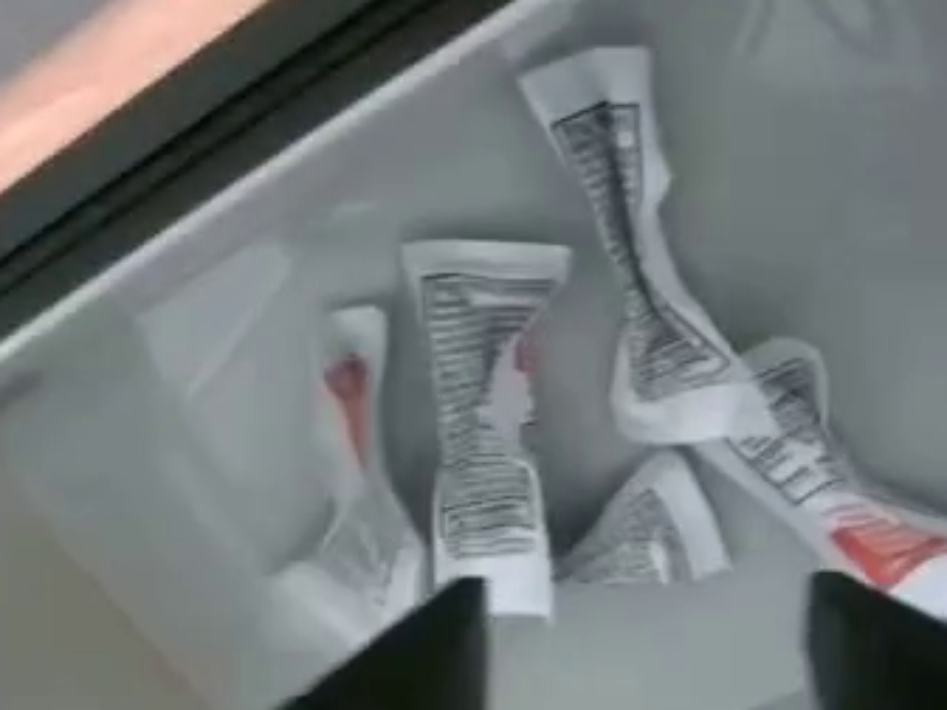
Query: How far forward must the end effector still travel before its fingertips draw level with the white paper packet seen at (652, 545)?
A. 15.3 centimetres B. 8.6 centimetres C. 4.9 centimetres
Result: C
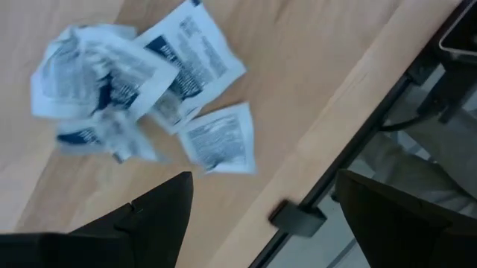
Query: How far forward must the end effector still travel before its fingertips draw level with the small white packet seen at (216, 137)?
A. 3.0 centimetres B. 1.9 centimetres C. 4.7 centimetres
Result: C
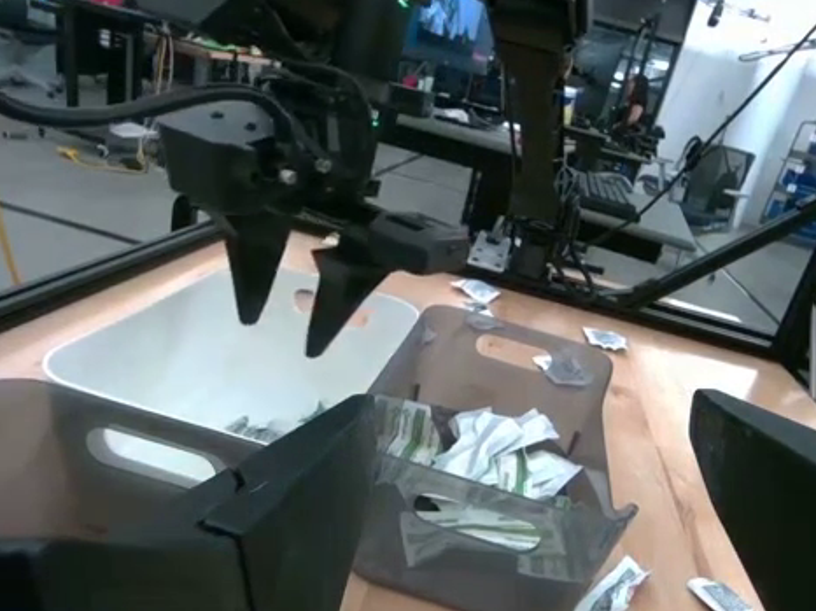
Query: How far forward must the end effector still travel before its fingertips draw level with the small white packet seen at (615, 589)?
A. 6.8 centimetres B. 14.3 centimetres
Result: B
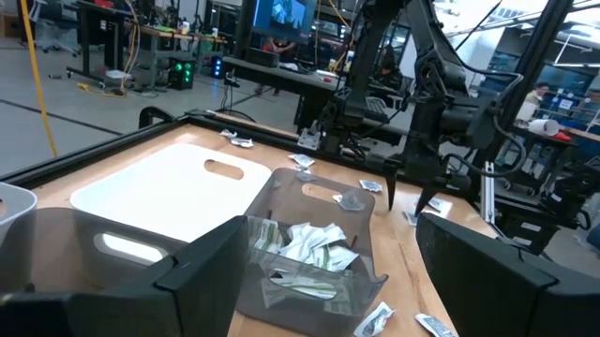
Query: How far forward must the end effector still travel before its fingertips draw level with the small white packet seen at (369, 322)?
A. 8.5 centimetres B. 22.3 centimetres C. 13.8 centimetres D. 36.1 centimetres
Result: C
